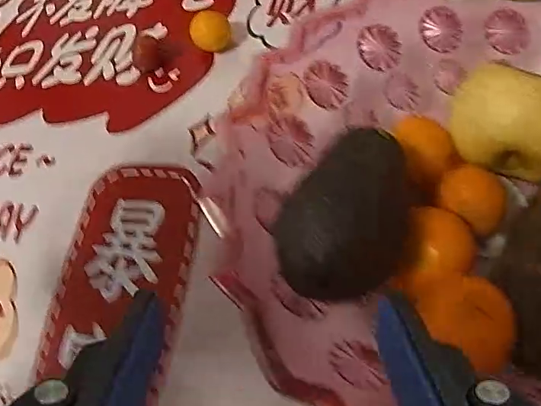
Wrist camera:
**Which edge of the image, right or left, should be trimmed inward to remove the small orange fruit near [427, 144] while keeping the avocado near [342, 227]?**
right

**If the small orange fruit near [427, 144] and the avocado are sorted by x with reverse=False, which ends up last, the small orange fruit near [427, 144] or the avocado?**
the small orange fruit

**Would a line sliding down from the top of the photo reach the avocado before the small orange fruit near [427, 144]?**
no

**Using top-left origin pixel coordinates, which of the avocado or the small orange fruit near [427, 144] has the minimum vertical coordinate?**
the small orange fruit

